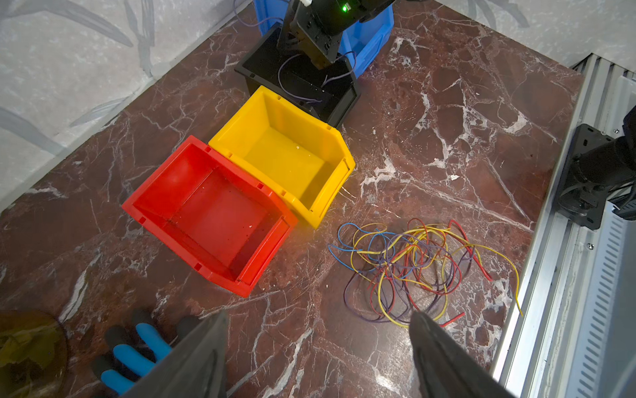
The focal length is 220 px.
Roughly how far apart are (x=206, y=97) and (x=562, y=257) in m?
0.667

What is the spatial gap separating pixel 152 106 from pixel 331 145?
342 mm

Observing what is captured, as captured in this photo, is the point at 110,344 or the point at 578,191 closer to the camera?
the point at 110,344

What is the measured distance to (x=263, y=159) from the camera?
0.386 meters

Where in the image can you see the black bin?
(262, 58)

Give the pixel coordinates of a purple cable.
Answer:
[281,84]

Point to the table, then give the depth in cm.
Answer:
[447,120], 43.5 cm

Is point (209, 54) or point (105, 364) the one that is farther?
point (209, 54)

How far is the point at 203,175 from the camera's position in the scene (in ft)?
1.183

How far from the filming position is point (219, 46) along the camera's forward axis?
46.6cm

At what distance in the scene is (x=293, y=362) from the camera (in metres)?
0.296

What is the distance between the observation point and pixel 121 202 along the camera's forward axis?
35.2 centimetres

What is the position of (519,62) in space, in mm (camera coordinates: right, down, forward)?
(454, -283, 496)

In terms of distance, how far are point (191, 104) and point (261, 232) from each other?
0.885 ft

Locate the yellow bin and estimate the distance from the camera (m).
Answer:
(285, 159), 0.388 m

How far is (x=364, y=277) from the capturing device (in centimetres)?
33.4

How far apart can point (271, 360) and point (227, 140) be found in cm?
28.8

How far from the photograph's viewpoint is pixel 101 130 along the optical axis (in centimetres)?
39.0

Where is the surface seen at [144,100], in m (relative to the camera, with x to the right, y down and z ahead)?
(-0.320, -0.169, 0.413)

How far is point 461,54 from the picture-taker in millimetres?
495

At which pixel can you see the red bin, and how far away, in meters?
[213,220], 0.347 meters

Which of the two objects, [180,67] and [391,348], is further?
[180,67]
